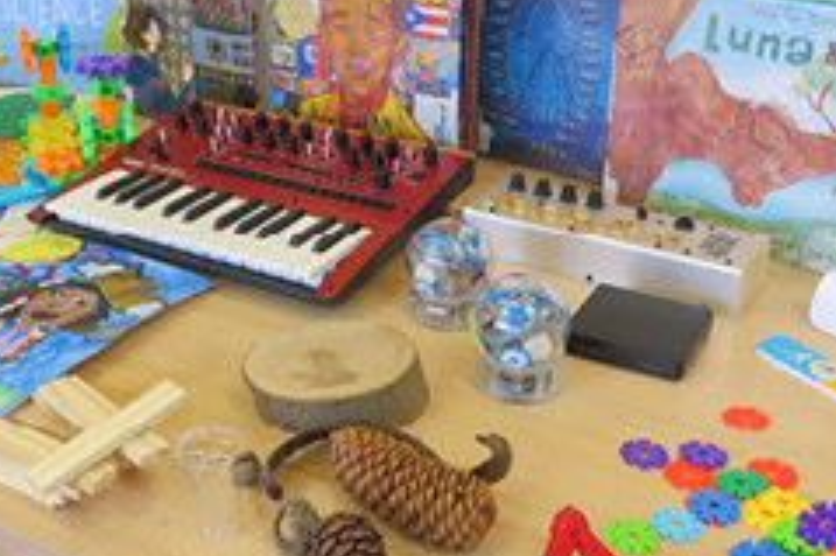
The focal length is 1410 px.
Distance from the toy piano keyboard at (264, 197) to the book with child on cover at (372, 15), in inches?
8.8
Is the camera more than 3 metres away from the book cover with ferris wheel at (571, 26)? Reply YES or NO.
NO.
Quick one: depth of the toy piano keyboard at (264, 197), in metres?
1.237
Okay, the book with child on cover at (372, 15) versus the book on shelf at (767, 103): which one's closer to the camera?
book on shelf
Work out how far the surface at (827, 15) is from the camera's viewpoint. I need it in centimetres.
110.7
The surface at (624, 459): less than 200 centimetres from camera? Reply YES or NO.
YES.
